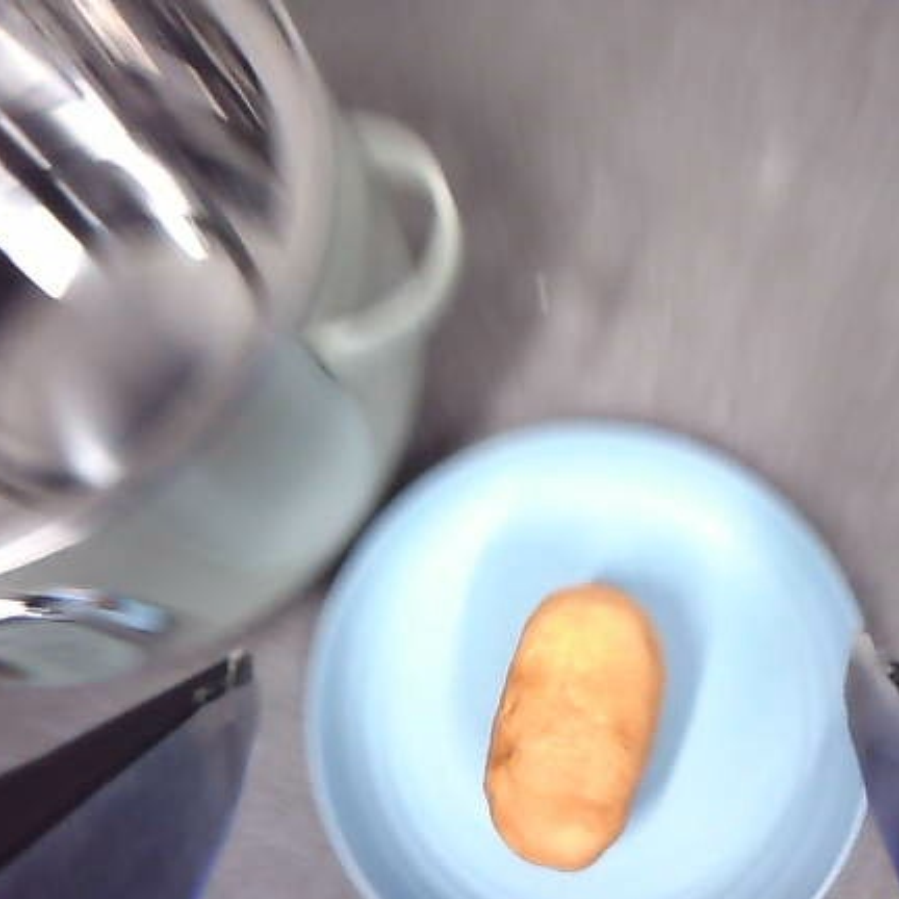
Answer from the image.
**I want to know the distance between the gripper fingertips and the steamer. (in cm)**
18.9 cm

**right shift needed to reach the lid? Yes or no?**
no

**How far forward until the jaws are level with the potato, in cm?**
13.7 cm

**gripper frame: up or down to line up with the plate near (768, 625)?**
down

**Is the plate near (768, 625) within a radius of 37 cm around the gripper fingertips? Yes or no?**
yes

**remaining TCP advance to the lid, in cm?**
29.2 cm

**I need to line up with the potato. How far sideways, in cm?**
right 0.6 cm

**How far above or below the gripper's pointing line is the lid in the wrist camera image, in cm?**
up 0.7 cm

